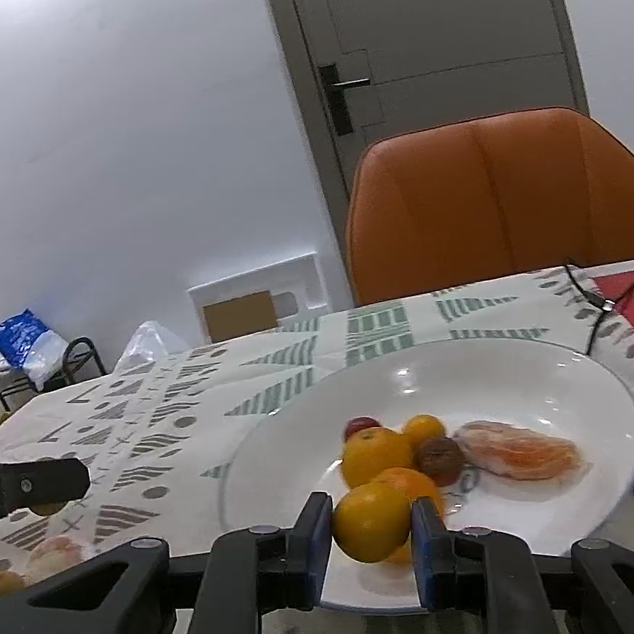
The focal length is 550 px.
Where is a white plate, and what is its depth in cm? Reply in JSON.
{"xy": [552, 390], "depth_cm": 28.8}
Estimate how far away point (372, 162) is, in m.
0.737
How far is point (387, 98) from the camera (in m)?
1.506
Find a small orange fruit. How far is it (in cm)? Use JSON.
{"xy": [374, 449], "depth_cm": 26.6}
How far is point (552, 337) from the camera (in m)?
0.392
